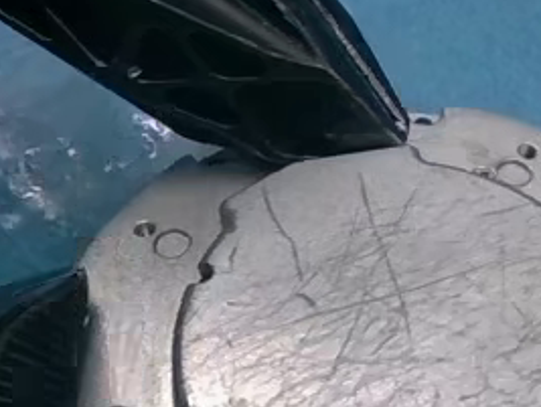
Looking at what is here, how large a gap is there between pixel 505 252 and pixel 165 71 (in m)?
0.050

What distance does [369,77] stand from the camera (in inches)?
4.47

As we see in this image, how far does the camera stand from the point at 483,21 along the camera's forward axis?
0.205 metres

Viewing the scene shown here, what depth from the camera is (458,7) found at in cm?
20.8

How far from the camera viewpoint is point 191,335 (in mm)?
93

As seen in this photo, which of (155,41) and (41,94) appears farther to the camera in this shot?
(41,94)

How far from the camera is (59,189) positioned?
17.2 cm

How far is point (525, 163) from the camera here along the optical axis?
11.2 centimetres

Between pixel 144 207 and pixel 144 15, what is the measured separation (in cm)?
2.6

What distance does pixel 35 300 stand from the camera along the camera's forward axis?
85mm

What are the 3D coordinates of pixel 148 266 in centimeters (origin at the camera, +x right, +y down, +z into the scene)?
(-1.6, 0.8, 10.4)

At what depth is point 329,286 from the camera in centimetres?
9.6

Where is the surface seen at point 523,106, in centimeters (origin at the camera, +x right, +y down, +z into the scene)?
(5.9, -2.3, 18.7)

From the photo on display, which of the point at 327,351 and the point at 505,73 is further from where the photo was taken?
the point at 505,73

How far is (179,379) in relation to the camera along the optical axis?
90mm

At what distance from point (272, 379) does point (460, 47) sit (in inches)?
5.25

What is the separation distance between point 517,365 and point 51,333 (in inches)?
2.01

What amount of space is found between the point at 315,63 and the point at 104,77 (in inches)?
1.16

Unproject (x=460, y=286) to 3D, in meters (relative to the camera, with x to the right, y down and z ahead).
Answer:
(0.023, 0.010, 0.095)
